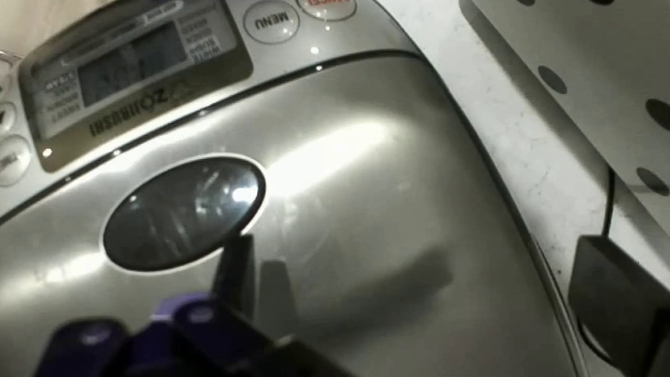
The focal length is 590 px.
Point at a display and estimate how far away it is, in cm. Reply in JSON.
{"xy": [140, 59], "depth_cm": 22.0}
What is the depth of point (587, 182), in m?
0.411
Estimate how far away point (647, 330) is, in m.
0.126
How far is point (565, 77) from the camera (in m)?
0.342
